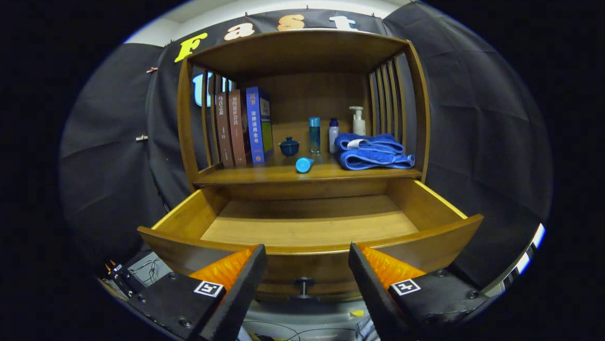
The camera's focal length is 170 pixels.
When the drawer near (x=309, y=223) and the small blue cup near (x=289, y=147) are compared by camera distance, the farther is the small blue cup.
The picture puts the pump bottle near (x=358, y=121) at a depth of 55cm.
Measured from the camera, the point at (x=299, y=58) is 47cm away.
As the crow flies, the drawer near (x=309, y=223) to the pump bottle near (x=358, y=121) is 42cm.
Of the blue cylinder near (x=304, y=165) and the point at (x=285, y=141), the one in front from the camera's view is the blue cylinder near (x=304, y=165).
